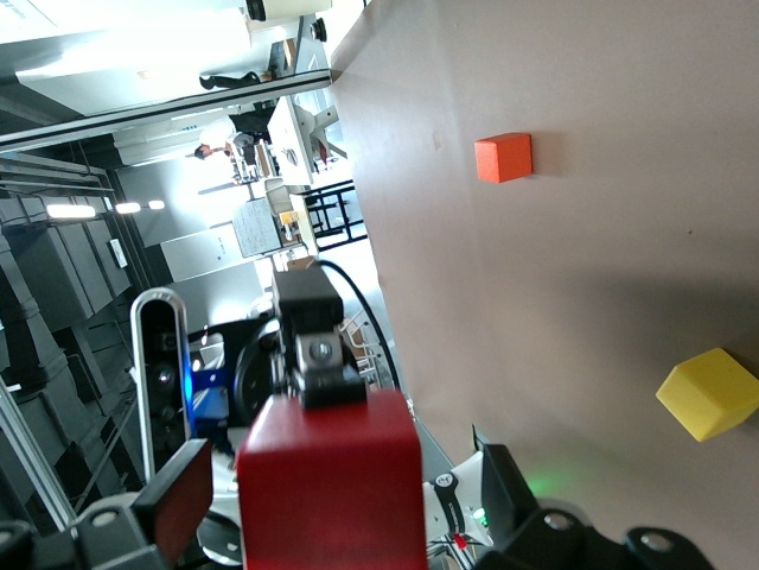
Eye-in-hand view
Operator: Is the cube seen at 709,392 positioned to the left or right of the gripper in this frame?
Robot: right
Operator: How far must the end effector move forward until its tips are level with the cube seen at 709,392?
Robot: 183 mm
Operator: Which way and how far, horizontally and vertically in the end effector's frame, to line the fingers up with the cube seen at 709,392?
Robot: right by 267 mm and down by 44 mm
